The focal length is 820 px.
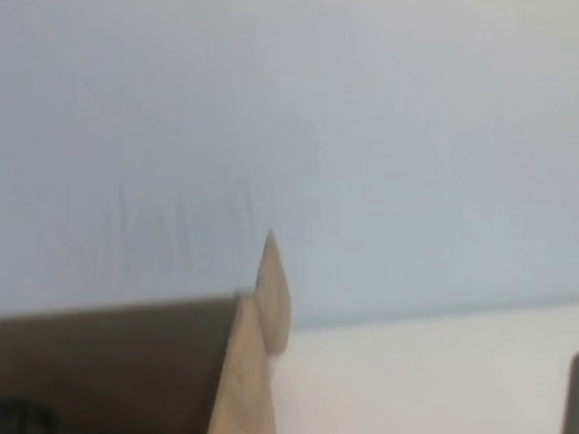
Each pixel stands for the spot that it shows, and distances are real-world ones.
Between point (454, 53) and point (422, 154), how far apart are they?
0.092 meters

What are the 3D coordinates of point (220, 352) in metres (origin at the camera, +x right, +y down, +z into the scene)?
(-0.044, 0.087, 0.521)

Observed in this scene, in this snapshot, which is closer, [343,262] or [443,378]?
[443,378]

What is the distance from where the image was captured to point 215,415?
352 mm

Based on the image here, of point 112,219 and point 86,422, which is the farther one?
point 112,219

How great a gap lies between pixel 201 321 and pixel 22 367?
4.69 inches

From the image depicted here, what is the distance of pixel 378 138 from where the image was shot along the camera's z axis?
29.25 inches

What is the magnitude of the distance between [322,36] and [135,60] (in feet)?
0.536

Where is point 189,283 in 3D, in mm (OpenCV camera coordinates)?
(-97, 64, 789)

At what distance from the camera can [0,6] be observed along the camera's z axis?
0.712 m

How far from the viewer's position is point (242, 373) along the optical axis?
430mm

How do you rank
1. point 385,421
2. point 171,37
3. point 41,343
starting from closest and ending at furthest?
point 41,343 → point 385,421 → point 171,37

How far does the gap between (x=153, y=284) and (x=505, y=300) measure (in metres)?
0.339

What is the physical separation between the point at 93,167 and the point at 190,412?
30.7 centimetres

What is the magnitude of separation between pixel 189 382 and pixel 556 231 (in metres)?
0.404

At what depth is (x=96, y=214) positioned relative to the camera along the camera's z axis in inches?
30.38

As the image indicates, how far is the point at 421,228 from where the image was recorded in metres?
0.767

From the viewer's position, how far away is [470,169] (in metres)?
0.749

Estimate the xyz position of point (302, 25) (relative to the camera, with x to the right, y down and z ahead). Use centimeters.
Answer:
(1.1, -16.4, 71.2)

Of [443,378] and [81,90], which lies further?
[81,90]

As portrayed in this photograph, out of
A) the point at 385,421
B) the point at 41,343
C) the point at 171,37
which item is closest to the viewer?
the point at 41,343

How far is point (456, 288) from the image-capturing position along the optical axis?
782mm

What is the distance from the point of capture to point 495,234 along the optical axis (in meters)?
0.766
